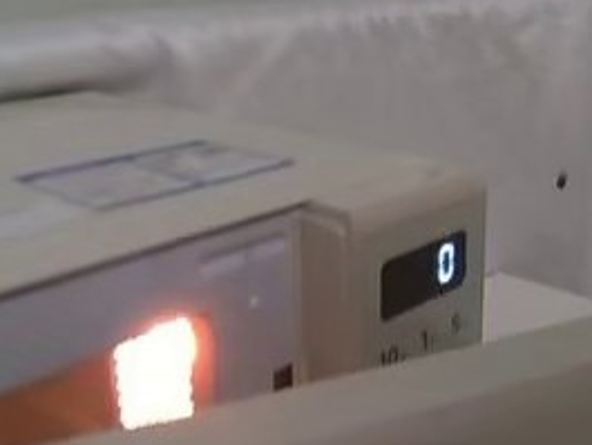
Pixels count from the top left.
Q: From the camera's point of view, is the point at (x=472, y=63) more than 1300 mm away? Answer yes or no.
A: no
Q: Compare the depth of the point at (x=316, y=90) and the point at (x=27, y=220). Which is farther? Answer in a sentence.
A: That's the point at (x=316, y=90).
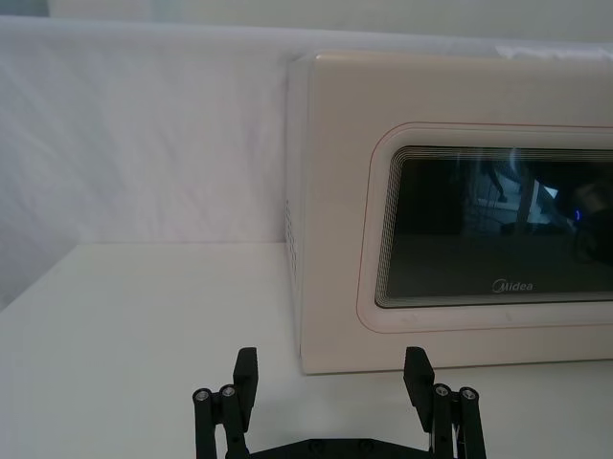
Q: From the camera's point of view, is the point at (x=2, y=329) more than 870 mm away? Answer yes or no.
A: no
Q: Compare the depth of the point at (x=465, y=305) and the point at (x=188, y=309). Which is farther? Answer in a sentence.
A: That's the point at (x=188, y=309).
